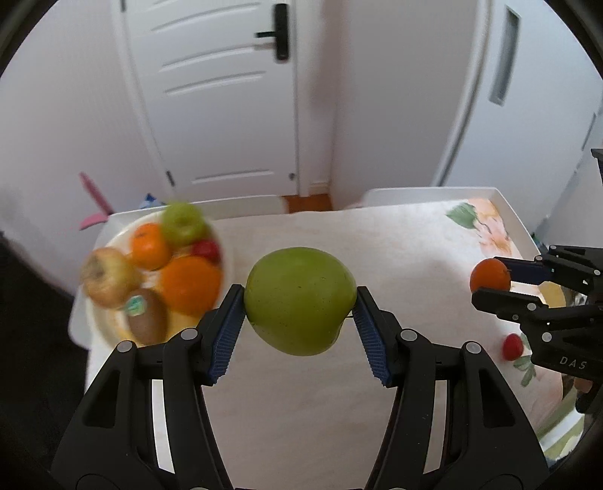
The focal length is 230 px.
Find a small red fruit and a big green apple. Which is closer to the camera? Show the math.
Small red fruit: pixel (208, 249), depth ≈ 23.2 cm
Big green apple: pixel (300, 293), depth ≈ 9.3 cm
Depths: 9.3 < 23.2
Closer: big green apple
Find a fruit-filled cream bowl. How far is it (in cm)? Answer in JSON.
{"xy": [109, 322], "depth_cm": 18.6}
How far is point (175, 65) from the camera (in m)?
0.708
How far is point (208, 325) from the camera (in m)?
0.080
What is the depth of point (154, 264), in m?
0.233
